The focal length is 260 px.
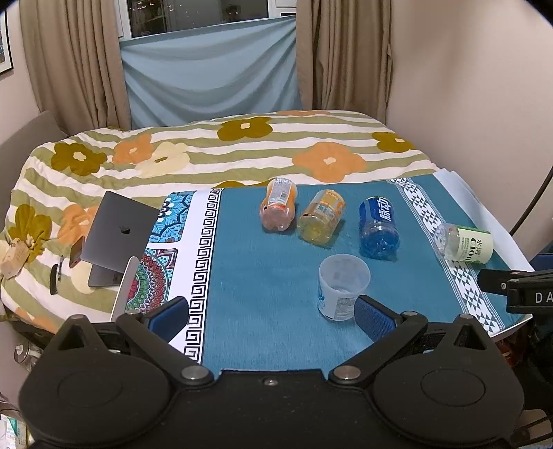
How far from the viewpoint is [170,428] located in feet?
0.131

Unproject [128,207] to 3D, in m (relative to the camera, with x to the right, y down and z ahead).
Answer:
(-0.456, -0.104, 0.728)

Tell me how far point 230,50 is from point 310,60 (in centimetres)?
48.7

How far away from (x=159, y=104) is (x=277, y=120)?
33.15 inches

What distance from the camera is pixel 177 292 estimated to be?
14.63 inches

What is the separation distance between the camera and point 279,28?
116.6 cm

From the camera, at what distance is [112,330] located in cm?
8.1

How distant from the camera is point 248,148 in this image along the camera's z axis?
103.5 cm

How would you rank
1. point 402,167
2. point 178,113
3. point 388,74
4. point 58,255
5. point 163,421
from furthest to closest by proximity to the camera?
point 178,113 → point 388,74 → point 402,167 → point 58,255 → point 163,421

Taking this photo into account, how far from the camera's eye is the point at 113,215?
26.23 inches

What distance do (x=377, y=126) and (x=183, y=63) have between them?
1.203 metres

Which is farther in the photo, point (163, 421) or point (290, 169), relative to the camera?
point (290, 169)

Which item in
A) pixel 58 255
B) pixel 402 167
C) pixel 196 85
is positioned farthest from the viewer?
pixel 196 85

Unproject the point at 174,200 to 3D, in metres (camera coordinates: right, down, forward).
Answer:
(-0.211, -0.086, 0.530)

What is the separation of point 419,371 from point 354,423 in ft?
0.084

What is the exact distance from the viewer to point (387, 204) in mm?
398

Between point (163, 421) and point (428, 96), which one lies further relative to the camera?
point (428, 96)

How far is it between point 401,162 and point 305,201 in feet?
2.105

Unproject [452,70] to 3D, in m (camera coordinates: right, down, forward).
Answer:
(0.805, -0.755, 0.742)

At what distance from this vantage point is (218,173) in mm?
931

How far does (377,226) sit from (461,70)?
1015 millimetres

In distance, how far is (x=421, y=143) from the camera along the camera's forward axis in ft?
3.756

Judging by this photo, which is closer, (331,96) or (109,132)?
(109,132)
